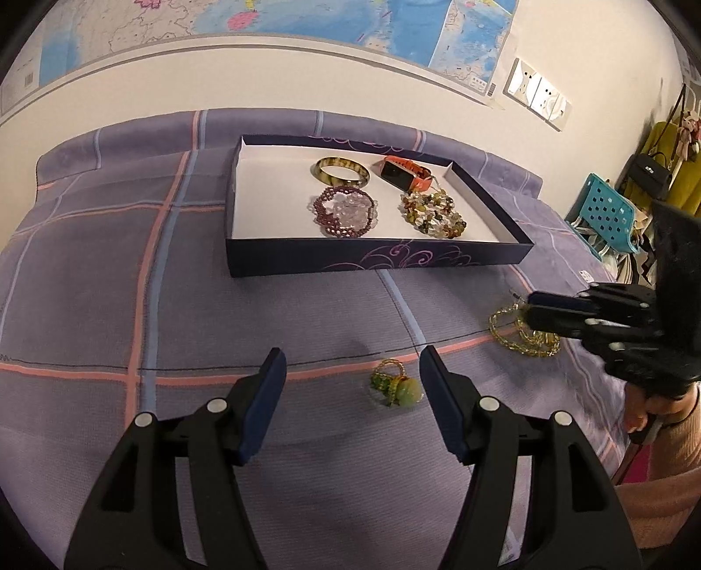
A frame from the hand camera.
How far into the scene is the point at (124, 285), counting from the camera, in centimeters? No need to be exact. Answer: 13cm
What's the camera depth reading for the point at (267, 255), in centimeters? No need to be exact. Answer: 16cm
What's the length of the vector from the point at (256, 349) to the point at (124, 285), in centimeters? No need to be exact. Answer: 10cm
